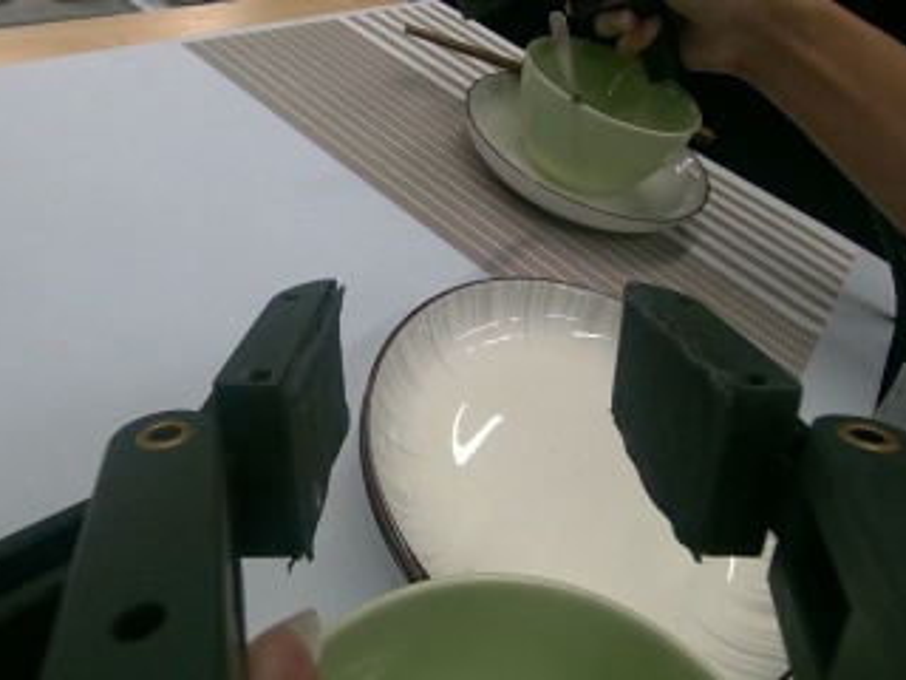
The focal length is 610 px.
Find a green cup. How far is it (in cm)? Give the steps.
Pixel: (607, 137)
Edge pixels: (519, 98), (682, 144)
Size in pixels = √((682 - 519)² + (144 - 98)²) = 169 px
Actual size ≈ 10.5 cm
Depth = focal length · actual size / size in pixels = 610 · 10.5 / 169 = 37.9 cm
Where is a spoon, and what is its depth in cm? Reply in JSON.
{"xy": [559, 32], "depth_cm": 40.3}
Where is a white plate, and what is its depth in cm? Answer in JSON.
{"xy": [646, 208], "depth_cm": 41.4}
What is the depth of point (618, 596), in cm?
22.1
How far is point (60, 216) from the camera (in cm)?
28.8
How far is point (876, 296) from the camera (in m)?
0.453
